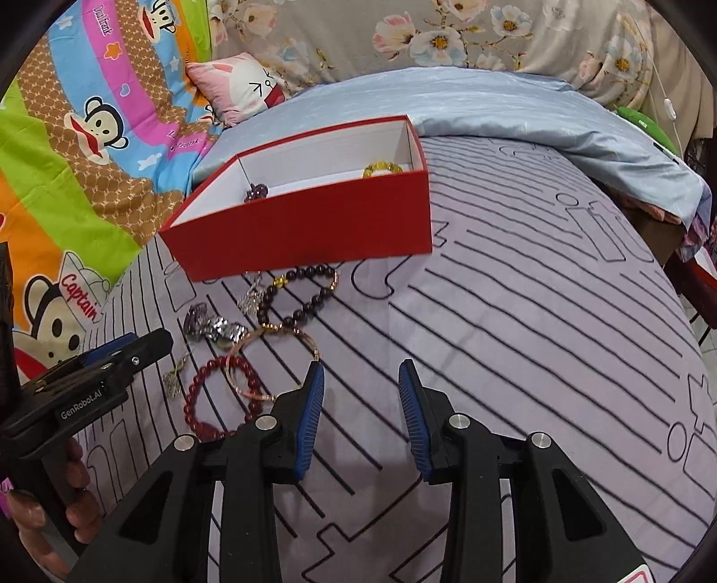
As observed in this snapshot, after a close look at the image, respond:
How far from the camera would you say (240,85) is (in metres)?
0.711

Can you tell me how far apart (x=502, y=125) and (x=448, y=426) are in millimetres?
440

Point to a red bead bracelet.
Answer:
(216, 394)

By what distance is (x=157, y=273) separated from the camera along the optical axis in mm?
277

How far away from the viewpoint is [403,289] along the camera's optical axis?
7.17 inches

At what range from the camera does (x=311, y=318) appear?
0.183 metres

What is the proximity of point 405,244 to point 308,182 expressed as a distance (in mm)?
202

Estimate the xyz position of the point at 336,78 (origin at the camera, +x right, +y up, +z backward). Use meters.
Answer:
(-0.099, 0.943, -0.893)

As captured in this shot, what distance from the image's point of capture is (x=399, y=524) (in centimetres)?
9.3

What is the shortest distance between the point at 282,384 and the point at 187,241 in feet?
0.491

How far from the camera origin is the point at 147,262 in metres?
0.308

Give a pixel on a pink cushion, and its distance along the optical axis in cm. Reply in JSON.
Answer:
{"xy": [241, 85], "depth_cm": 71.5}

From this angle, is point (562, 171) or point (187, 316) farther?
point (562, 171)

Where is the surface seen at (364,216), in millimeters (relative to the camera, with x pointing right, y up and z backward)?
(3, 56, -177)

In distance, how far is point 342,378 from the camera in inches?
5.92

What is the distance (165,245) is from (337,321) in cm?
31.6

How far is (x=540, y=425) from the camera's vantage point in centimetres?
10.5

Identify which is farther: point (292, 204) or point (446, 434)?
point (292, 204)

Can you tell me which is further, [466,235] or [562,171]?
[562,171]
